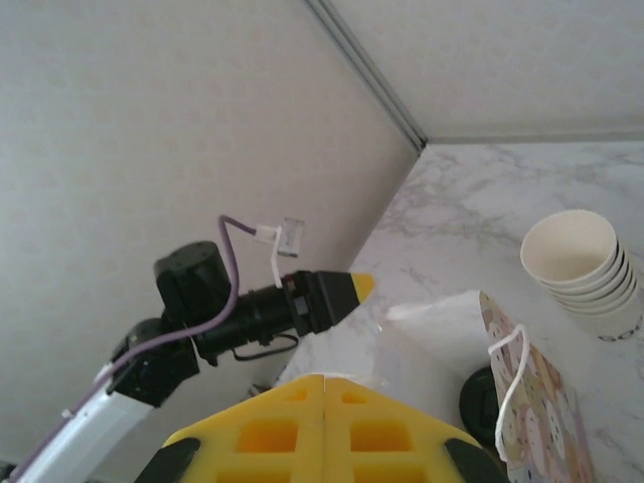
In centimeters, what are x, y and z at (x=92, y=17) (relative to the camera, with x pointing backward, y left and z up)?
(-60.4, 35.3, 34.9)

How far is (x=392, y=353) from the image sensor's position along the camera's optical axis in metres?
0.421

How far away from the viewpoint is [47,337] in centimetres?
66.1

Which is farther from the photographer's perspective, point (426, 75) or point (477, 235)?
point (426, 75)

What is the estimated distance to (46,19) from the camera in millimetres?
576

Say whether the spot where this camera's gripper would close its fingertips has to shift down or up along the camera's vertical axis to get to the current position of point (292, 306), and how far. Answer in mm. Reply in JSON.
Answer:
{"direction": "down", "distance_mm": 29}

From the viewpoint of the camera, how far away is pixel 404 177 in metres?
1.014

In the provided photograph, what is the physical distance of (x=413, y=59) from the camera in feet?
2.612

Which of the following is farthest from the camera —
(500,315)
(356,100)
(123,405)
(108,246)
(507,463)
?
(356,100)

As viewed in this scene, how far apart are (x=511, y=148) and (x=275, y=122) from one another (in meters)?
0.479

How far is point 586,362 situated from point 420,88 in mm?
622

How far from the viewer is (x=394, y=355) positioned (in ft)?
1.382

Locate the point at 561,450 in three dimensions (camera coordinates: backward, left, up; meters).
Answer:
(-0.368, -0.225, -0.193)

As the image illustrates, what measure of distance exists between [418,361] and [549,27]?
0.516m

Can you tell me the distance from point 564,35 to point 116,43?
0.683 meters

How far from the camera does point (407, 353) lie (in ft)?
1.442

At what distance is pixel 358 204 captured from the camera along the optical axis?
976mm

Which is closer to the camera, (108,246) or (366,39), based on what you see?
(108,246)

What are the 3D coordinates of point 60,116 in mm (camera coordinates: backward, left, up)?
(-608, 404, 199)

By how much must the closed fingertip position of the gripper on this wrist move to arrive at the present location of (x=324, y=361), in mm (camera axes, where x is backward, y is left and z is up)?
(-711, -4, -202)

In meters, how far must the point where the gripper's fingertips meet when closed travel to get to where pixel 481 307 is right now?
0.286

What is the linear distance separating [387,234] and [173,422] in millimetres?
603

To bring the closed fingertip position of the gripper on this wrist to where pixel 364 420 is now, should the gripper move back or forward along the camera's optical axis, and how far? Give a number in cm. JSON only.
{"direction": "back", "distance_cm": 2.3}

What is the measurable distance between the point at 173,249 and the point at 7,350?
301mm

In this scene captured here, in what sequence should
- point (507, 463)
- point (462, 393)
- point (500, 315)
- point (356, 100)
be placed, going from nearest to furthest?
1. point (507, 463)
2. point (500, 315)
3. point (462, 393)
4. point (356, 100)

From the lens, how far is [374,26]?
77.5 cm

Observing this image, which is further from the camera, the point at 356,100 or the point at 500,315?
the point at 356,100
